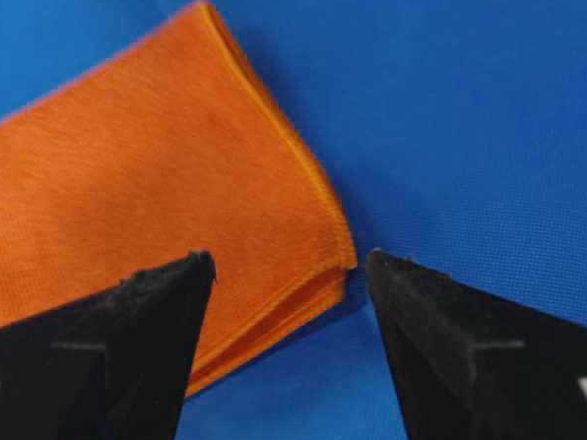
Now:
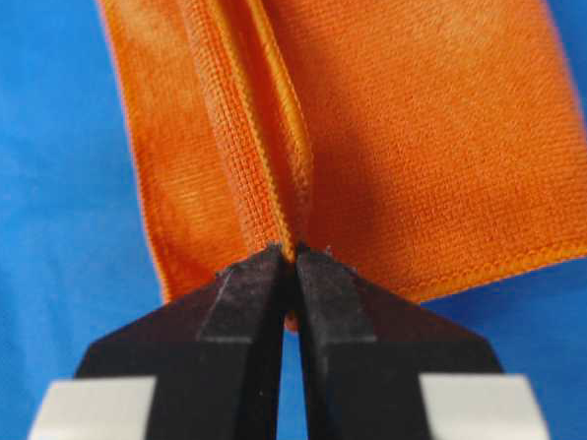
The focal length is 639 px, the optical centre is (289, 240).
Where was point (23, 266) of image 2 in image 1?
out of view
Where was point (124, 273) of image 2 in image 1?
out of view
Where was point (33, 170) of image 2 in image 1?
out of view
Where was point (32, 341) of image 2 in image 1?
out of view
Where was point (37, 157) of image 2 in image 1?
out of view
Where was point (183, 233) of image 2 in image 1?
out of view
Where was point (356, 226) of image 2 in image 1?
out of view
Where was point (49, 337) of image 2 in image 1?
out of view
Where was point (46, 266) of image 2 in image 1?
out of view
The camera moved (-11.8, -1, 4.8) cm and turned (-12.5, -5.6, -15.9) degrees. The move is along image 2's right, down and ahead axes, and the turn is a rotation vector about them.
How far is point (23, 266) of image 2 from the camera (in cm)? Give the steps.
In image 1: out of view, so can't triangulate
Estimated depth ≈ 22.4 cm
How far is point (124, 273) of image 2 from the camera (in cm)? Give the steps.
In image 1: out of view, so can't triangulate
Estimated depth ≈ 21.7 cm
